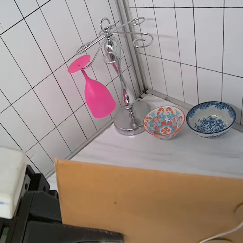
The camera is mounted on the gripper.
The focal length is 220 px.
Operator: Is the spot at x=115, y=26 nearer to the point the photo was taken from than the spot at x=17, y=154?
1) No
2) Yes
Robot: 1)
Operator: What depth does the camera see the spot at x=100, y=106 at?
1) 68 cm
2) 32 cm
Robot: 1)
Operator: Taking the spot at x=220, y=151 as the reference, how far behind it is the spot at x=109, y=82 in depth?
1) 7 cm
2) 19 cm
3) 31 cm
4) 12 cm
Robot: 2)
Operator: Depth to the spot at x=202, y=23, please.
1) 61 cm
2) 90 cm
Robot: 1)
Operator: Measure the straight-line distance from the spot at x=109, y=82 to the spot at x=115, y=26.
1) 69 cm
2) 137 cm
3) 18 cm
4) 35 cm
Robot: 3)
Operator: How much is the distance from the spot at x=17, y=154 to the spot at x=202, y=23?
1) 38 cm
2) 60 cm
Robot: 2)
Operator: Distance of the spot at x=213, y=91 from the lens?
1) 113 cm
2) 71 cm
Robot: 2)
